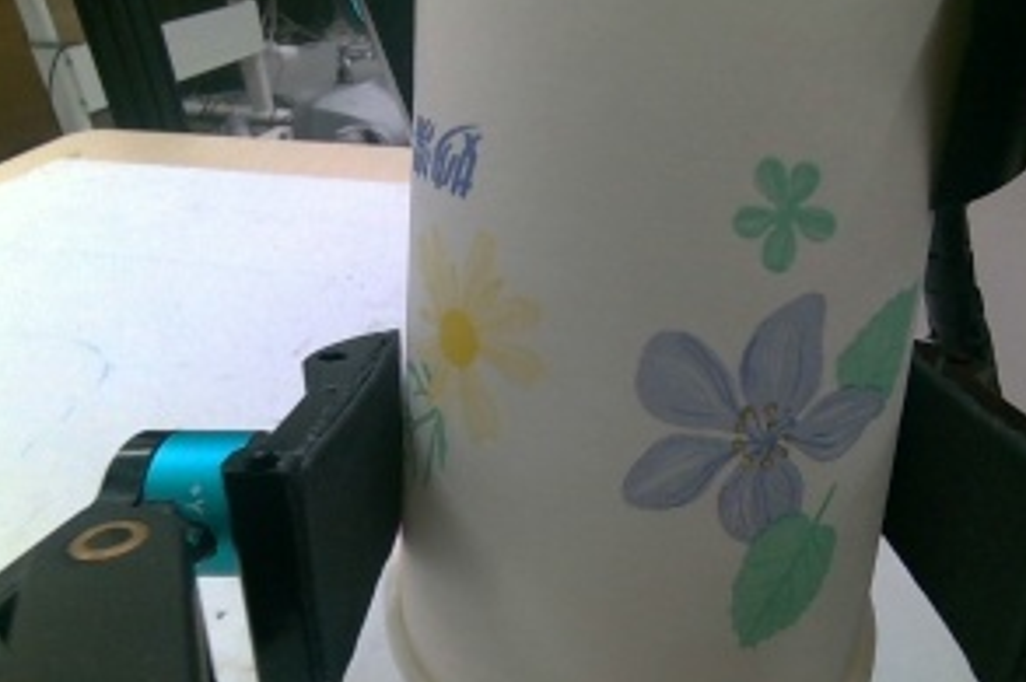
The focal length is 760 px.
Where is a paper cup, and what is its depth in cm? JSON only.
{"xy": [674, 222], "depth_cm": 6.2}
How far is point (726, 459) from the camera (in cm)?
7.0
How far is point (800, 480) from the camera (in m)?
0.073
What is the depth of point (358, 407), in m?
0.082
